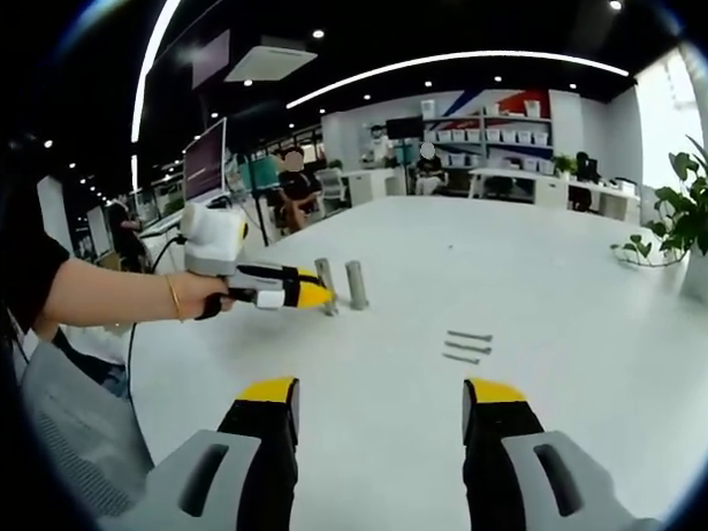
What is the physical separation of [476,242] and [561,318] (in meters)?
0.29

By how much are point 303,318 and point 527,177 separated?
307.0 cm

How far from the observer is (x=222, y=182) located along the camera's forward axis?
612 mm

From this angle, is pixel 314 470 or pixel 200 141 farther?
pixel 200 141

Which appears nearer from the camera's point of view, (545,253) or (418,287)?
(418,287)

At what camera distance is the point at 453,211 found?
76.2 centimetres

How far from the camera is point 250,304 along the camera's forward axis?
383mm

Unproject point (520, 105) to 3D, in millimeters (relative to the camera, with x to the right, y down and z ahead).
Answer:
(3434, -3453, 3404)

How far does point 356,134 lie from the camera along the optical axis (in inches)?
217.94

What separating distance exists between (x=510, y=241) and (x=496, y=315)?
11.68 inches

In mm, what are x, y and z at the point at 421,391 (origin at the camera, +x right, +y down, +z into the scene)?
(60, 112, 192)

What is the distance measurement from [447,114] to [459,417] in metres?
5.96

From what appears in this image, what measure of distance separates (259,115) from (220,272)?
1909 mm

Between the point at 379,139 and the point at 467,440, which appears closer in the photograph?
the point at 467,440

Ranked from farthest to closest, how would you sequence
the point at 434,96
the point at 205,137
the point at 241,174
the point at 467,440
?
1. the point at 434,96
2. the point at 241,174
3. the point at 205,137
4. the point at 467,440

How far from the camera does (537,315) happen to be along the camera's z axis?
9.63 inches

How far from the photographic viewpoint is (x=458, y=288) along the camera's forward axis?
336 mm

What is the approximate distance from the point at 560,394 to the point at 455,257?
32.7 cm

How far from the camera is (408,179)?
4.01 meters

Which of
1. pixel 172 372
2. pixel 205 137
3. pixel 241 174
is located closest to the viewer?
pixel 172 372

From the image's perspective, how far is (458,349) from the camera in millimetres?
229

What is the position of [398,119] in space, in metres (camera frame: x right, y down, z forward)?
(0.734, -2.532, 3.625)

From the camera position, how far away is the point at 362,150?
18.111 ft
